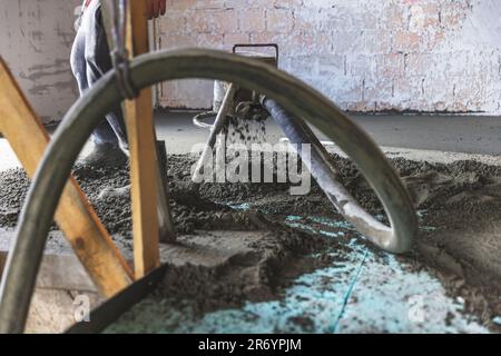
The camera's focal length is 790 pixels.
depth of the worker's shoe at (105, 156)	4.16 m
range to the spot at (271, 260)	2.87 m
the spot at (84, 220) distance from viewpoint	2.78 m
Euclidean distance the spot at (84, 220) to the worker's shoe at (105, 156)	1.41 m
the spot at (382, 260)–the spot at (303, 303) distance	0.42 m
depth at the spot at (382, 260)	2.93 m
